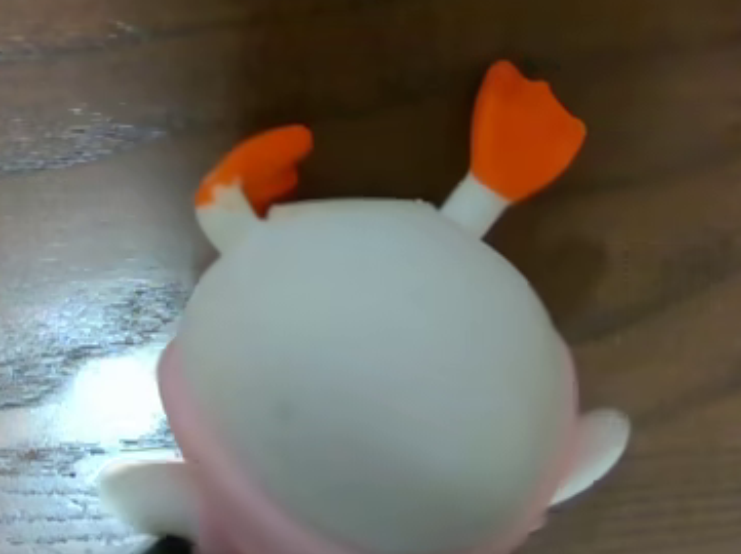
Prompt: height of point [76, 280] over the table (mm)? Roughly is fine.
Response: 0

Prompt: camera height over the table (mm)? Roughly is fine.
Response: 98

